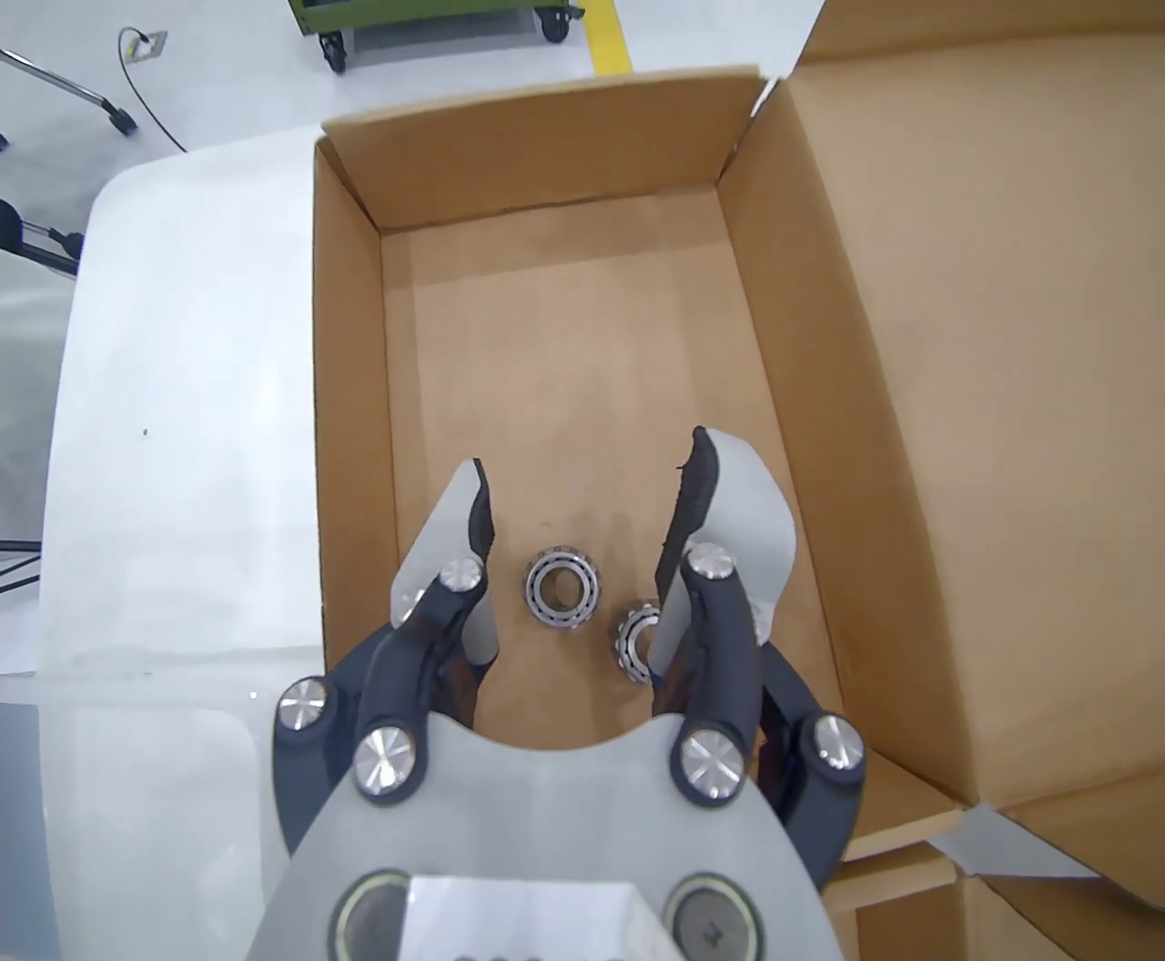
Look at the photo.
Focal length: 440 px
Operator: How about the sorted bearing at [564, 585], does it exceed 7 centimetres across? (Y/N)
Robot: N
